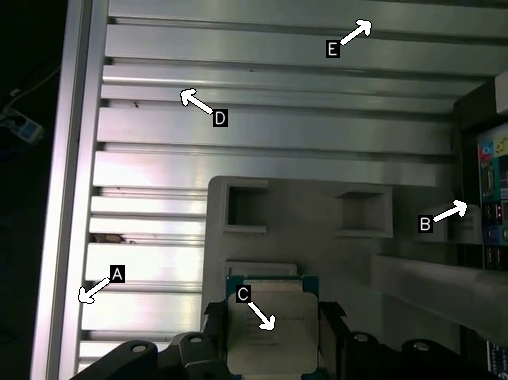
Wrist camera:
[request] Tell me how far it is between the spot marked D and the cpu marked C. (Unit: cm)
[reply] Approximately 21.7 centimetres.
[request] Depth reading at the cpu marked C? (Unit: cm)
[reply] The cpu marked C sits about 14.2 centimetres away.
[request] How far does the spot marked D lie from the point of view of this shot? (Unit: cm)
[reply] I'd estimate 28.1 centimetres.
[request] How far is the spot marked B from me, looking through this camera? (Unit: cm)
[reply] 23.5 centimetres, roughly.
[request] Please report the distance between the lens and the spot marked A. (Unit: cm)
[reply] The spot marked A sits about 25.7 centimetres away.
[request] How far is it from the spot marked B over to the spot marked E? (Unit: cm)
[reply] Roughly 18.8 centimetres.
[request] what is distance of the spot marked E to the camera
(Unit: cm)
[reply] It's 29.5 centimetres away.
